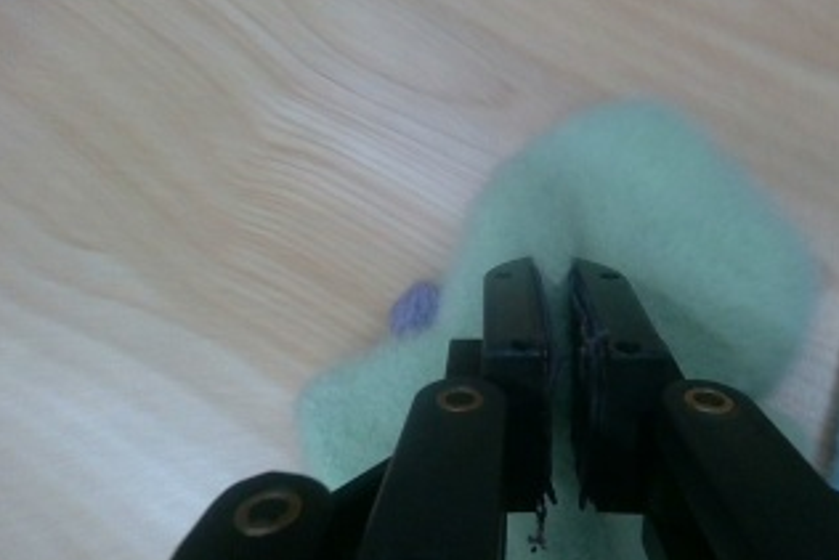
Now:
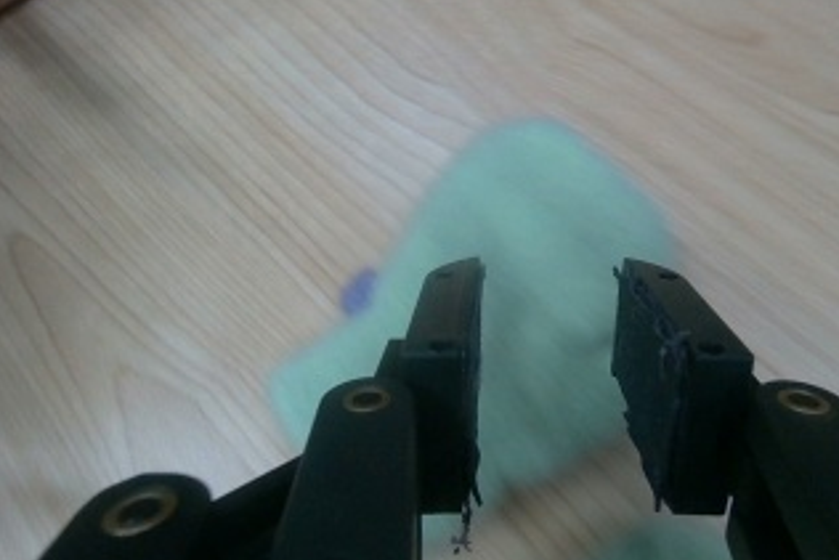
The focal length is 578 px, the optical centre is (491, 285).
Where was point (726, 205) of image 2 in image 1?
hidden
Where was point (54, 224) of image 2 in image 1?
out of view
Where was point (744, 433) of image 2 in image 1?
on the gripper
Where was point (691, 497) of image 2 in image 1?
on the gripper
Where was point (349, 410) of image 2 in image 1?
on the gripper
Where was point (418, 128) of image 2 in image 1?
[73, 322]
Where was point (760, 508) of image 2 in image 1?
on the gripper
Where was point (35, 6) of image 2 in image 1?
out of view
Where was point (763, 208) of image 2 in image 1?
hidden
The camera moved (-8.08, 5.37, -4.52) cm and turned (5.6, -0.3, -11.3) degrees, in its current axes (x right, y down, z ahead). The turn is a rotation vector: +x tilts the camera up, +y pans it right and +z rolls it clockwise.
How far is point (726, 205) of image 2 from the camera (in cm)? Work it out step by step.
Same point in image 1: hidden, so can't triangulate
Estimated depth: about 17.8 cm
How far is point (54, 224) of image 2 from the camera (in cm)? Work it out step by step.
Same point in image 1: out of view, so can't triangulate
Estimated depth: about 17.4 cm
